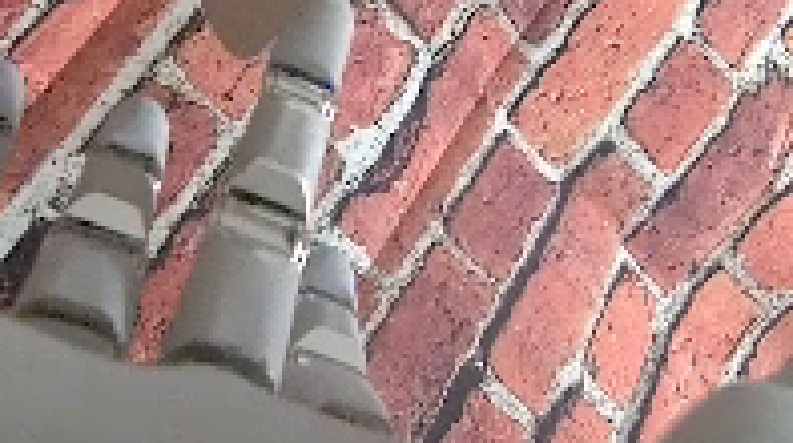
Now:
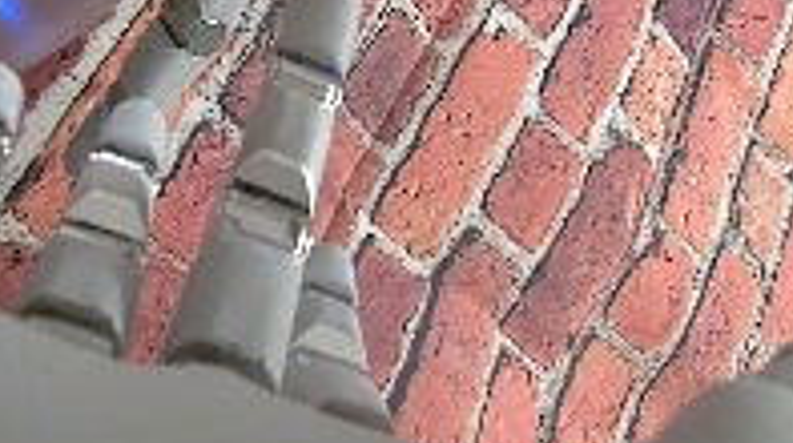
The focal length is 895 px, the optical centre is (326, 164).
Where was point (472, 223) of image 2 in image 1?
[610, 136]
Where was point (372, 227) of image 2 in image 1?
[509, 125]
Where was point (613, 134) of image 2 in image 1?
[769, 67]
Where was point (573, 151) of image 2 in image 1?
[725, 77]
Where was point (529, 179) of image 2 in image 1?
[674, 99]
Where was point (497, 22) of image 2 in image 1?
out of view
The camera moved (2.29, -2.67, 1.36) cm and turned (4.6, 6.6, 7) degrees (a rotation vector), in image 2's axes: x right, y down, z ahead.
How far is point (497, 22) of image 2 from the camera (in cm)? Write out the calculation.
Same point in image 1: out of view, so can't triangulate
Estimated depth ≈ 69.1 cm
